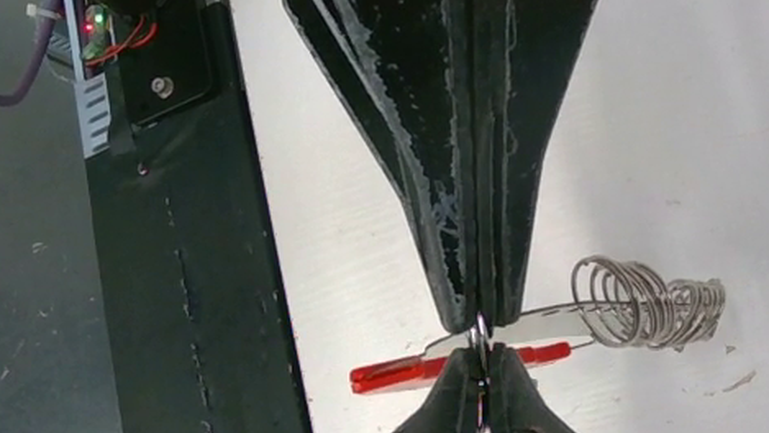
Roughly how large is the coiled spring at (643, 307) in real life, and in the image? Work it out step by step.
Real span ≈ 7.5 cm
Opposite edges: (572, 295), (719, 320)
Span in pixels = √((719 - 572)² + (320 - 295)²) = 149 px
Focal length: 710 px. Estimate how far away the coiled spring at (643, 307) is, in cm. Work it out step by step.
Depth = focal length × real span / span in pixels = 710 × 7.5 / 149 = 35.7 cm
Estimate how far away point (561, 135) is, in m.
0.385
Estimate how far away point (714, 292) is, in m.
0.350
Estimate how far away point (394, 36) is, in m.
0.097
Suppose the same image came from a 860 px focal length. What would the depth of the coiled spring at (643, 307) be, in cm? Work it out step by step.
Depth = focal length × real span / span in pixels = 860 × 7.5 / 149 = 43.3 cm
